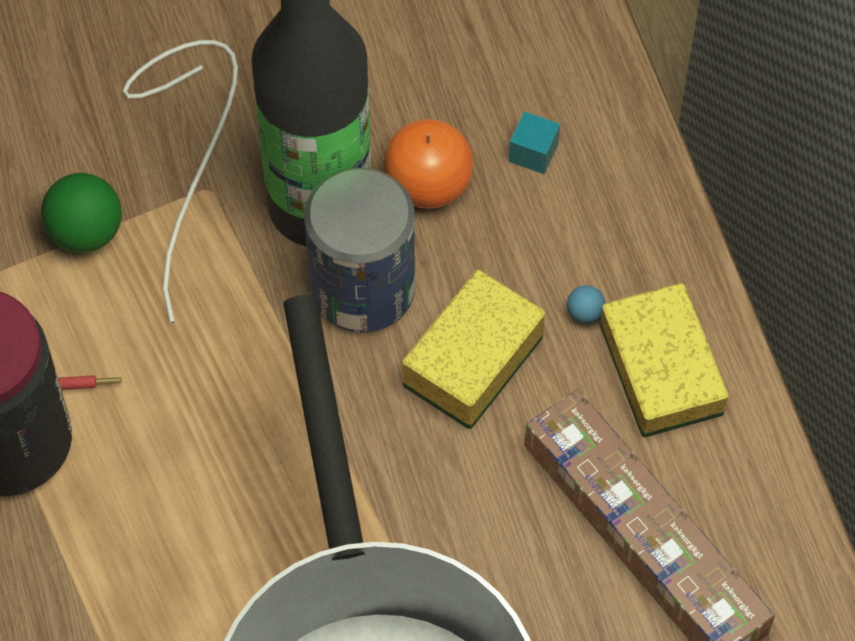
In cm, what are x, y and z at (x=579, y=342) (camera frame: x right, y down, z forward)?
(10.7, 1.6, 174.3)

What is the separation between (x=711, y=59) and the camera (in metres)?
2.327

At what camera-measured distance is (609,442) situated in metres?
1.668

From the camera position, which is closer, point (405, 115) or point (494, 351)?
point (494, 351)

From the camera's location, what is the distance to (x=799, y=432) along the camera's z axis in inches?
67.36

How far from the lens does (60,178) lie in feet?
5.921

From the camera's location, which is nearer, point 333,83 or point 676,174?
point 333,83

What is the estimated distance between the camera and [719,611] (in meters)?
1.612

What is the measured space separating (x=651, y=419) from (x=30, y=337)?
1.381ft

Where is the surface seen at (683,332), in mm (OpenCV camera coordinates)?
(176, 8, 1712)

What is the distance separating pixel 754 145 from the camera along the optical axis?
2263 millimetres

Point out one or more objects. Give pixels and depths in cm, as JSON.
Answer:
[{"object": "cube", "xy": [534, 142], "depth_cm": 178.6}, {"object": "box", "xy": [645, 525], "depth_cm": 164.0}]

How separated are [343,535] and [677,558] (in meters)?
0.232

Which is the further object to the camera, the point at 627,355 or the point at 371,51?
the point at 371,51

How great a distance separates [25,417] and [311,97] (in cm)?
27.7

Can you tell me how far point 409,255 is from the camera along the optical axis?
66.35 inches

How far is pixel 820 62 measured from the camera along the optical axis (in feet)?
6.622

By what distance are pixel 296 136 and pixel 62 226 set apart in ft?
0.649
